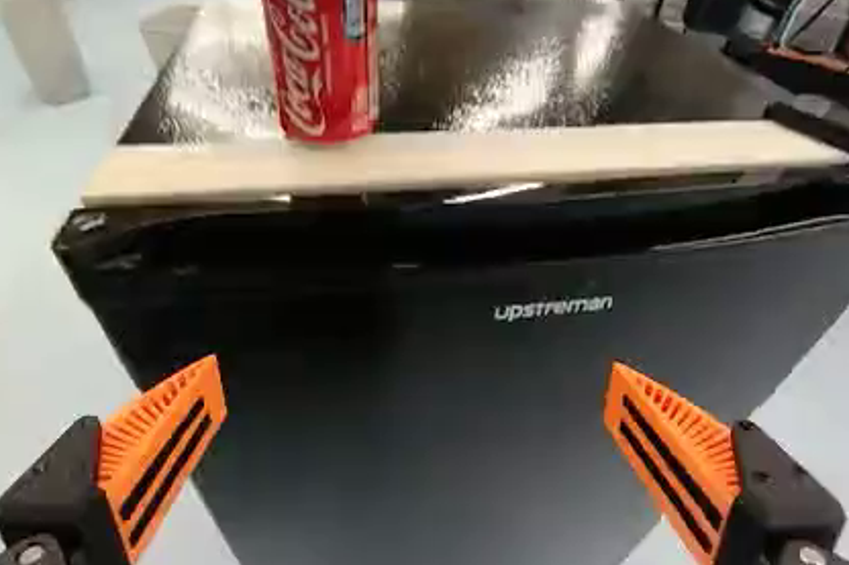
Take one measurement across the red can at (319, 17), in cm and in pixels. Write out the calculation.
Physical size ≈ 5.5 cm
Edge pixels: (263, 18), (375, 17)
Apparent size = sqrt((375 - 263)^2 + (18 - 17)^2) = 112 px
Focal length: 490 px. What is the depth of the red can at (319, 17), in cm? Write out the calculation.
Distance from the camera = focal length * physical size / apparent size = 490 * 5.5 / 112 = 24.1 cm
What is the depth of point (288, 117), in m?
0.270
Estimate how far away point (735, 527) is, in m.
0.111
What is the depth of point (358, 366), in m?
0.282
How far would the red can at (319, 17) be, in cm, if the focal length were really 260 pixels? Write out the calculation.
Distance from the camera = focal length * physical size / apparent size = 260 * 5.5 / 112 = 12.8 cm
